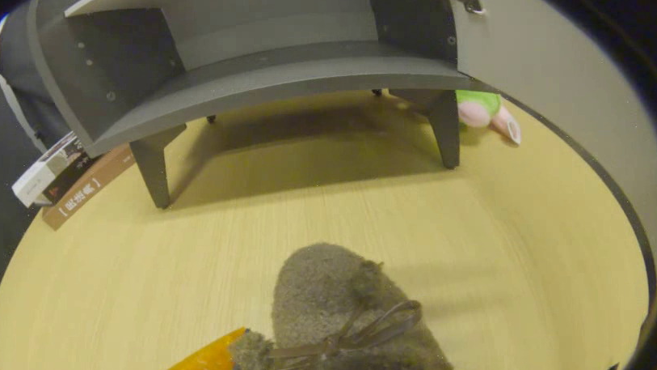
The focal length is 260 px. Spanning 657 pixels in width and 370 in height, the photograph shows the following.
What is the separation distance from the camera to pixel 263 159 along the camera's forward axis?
334 mm

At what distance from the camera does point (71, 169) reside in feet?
0.942

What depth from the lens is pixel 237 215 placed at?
0.253 metres

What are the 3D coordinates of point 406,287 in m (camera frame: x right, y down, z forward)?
(0.061, 0.082, 0.172)

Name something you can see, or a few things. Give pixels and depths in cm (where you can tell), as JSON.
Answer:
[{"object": "fuzzy grey shoe", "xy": [351, 323]}, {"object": "wooden floor", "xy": [145, 282], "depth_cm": 18.1}, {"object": "shoe cabinet", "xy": [259, 80], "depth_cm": 21.4}]

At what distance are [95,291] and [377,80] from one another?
0.363 metres

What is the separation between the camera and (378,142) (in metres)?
0.346

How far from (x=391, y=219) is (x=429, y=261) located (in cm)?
5.9

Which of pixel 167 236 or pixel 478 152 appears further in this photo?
pixel 478 152

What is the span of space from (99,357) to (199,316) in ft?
0.389

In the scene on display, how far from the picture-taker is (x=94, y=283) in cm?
17.5

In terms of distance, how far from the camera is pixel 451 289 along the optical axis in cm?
16.6

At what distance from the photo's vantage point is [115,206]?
0.294m

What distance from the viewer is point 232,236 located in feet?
0.749

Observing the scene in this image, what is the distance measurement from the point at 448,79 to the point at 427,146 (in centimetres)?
14.8

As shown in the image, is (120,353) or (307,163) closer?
(120,353)

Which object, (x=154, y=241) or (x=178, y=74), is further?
(x=178, y=74)

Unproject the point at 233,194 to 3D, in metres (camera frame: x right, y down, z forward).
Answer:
(-0.108, 0.011, 0.283)
